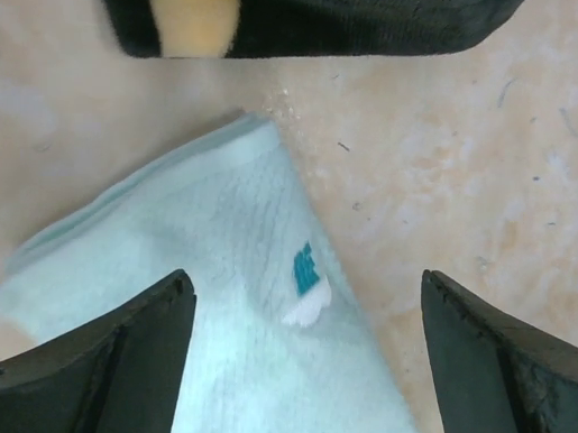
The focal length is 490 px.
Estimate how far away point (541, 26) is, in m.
0.263
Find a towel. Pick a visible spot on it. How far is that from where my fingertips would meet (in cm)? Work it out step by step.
Where the fingertips would meet: at (306, 284), depth ≈ 14.9 cm
Towel: at (237, 5), depth ≈ 18.3 cm
Ahead = object depth - fingertip depth = 18.3 - 14.9 = 3.4 cm
Right of the fingertips ≈ -2.6 cm
Down from the fingertips ≈ -10.1 cm
Total distance = √(ahead² + right² + down²) = √(3.4² + (-2.6)² + (-10.1)²) = 11.0 cm
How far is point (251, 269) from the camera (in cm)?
22.5
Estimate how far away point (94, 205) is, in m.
0.194
